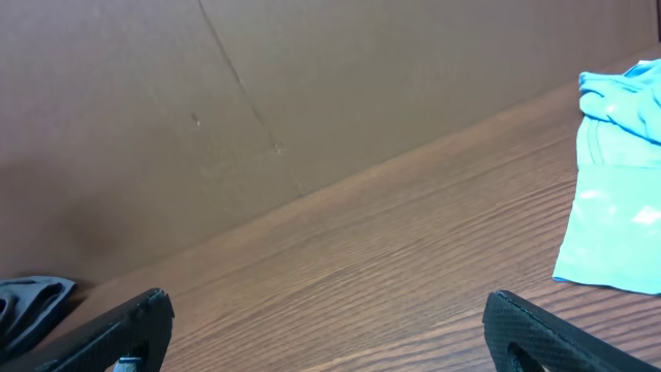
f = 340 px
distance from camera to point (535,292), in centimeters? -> About 27.5 cm.
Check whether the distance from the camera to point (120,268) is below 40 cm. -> No.
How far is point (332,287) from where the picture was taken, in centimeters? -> About 39.2 cm.
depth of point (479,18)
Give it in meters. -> About 0.540 m.
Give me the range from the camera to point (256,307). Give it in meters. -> About 0.424 m.
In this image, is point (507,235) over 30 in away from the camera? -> No.
